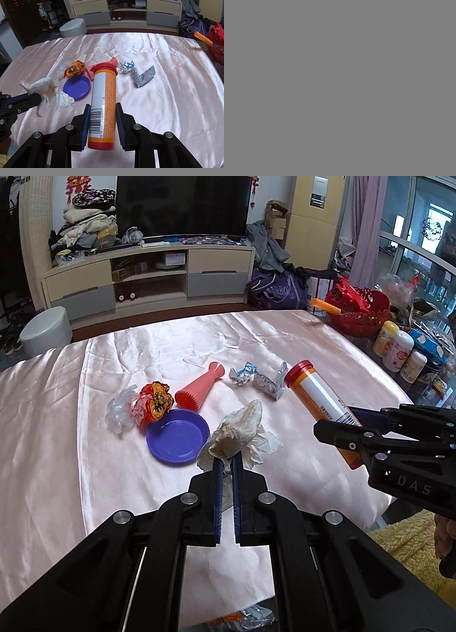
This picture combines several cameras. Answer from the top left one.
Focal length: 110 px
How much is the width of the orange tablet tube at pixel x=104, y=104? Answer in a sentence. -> That'd be about 0.026 m.
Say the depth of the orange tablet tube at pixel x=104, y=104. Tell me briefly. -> 0.106 m from the camera.
